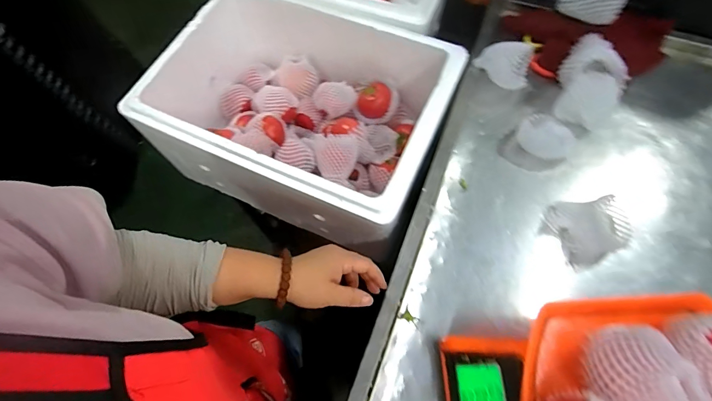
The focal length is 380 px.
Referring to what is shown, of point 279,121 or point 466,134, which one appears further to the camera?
point 279,121

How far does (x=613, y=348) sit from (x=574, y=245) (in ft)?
0.717

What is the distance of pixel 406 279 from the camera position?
527 millimetres

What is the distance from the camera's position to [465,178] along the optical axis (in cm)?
59.0

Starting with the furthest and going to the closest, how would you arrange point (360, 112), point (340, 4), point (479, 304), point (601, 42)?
point (360, 112), point (340, 4), point (601, 42), point (479, 304)

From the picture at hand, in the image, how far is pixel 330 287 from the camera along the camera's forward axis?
0.430 metres

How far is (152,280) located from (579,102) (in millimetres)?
634

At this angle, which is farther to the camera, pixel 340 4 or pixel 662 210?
pixel 340 4

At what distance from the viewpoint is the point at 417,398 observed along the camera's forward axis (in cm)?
48.3

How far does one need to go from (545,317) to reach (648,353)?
3.52 inches

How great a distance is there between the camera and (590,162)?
23.80 inches

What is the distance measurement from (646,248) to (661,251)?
20 millimetres

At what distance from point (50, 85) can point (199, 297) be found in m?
1.174

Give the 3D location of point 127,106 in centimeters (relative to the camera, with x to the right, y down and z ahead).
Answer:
(-38.4, -15.9, 63.4)

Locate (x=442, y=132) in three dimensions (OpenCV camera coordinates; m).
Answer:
(0.139, -0.110, 0.607)

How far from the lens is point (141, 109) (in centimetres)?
62.8

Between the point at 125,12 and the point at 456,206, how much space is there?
7.751 ft

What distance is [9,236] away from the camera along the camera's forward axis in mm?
211

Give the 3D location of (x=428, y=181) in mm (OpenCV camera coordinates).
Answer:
(111, -29, 577)

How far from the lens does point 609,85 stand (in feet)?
1.890

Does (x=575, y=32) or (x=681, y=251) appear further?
(x=575, y=32)

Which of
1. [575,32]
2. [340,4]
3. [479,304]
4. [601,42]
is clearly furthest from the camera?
[340,4]

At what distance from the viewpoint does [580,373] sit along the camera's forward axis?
363 mm
